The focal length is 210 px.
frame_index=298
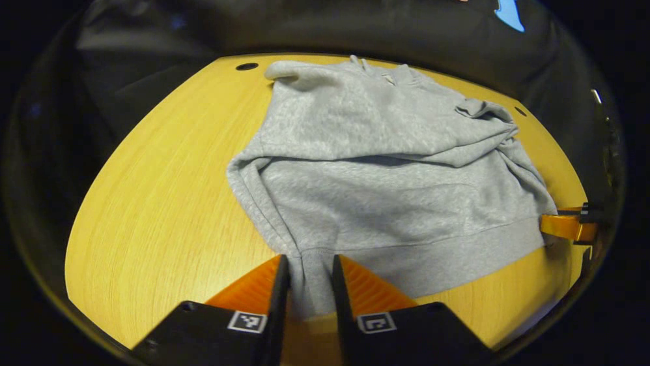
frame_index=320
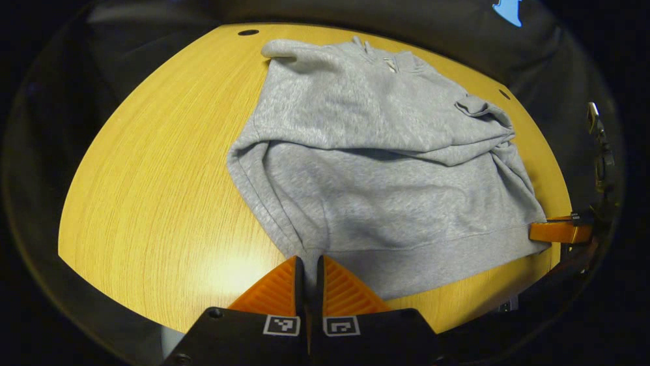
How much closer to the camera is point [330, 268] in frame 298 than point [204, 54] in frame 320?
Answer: 5.7 inches
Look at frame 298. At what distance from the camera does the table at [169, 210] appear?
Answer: 6.1 inches
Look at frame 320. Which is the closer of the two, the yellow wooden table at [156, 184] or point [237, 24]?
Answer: the yellow wooden table at [156, 184]
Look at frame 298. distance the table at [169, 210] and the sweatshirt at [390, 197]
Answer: 8.0 inches
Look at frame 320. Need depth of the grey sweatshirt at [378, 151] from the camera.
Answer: 7.8 inches
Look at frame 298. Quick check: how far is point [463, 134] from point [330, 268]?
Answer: 8.7 inches
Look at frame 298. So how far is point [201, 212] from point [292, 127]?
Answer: 5.3 inches
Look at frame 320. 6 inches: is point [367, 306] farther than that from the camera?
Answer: no
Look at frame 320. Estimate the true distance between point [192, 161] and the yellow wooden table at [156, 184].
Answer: 1.9 inches
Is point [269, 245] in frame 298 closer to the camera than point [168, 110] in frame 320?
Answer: yes
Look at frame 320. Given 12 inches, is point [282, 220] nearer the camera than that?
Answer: yes
